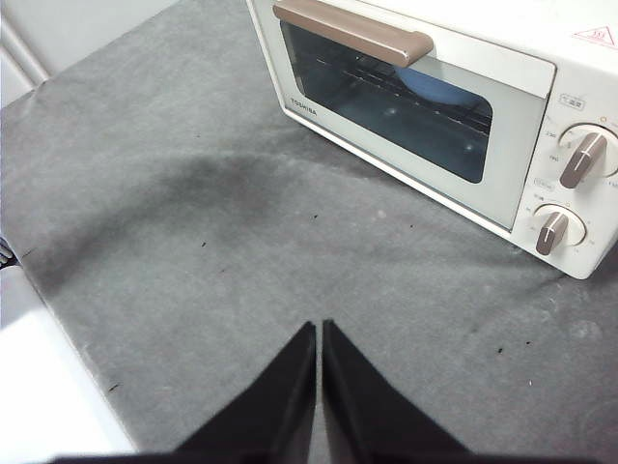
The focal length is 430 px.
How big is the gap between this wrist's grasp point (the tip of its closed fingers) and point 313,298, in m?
0.28

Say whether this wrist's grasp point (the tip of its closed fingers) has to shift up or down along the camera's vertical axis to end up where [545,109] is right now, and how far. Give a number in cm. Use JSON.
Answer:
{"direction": "up", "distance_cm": 10.2}

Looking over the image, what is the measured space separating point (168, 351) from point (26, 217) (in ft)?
0.97

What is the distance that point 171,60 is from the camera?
0.70 meters

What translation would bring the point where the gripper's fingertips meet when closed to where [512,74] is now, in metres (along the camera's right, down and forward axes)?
(0.115, -0.122, 0.137)

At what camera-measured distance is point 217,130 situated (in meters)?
0.57

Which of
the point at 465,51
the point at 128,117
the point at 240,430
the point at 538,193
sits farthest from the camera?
the point at 128,117

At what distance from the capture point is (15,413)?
1.291 feet

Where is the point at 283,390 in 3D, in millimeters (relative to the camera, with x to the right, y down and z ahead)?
(-6, 31, 84)

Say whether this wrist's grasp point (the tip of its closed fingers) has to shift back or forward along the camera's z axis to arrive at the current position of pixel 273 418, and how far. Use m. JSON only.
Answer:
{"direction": "back", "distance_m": 0.048}

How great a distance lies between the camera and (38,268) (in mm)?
492

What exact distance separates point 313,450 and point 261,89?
1.522ft

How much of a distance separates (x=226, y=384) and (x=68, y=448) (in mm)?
142

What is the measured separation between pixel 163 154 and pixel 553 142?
0.46 m

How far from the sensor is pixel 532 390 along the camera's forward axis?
1.073ft

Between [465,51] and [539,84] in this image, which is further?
[465,51]

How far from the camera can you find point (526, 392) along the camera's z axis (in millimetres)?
326

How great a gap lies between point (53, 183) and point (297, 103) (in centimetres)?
34.3

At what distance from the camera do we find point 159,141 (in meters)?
0.58

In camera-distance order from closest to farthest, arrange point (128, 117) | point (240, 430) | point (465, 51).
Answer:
point (240, 430) → point (465, 51) → point (128, 117)

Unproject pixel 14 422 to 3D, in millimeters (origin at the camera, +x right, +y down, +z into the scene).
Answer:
(-271, 172, 388)

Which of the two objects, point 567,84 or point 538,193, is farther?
point 538,193

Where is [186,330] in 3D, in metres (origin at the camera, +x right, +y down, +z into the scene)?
(-0.122, 0.094, 0.410)

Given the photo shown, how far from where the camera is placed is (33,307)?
1.507 ft

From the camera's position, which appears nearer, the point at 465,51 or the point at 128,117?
the point at 465,51

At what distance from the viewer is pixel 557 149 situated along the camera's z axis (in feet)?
0.89

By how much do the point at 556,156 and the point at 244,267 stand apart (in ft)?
0.95
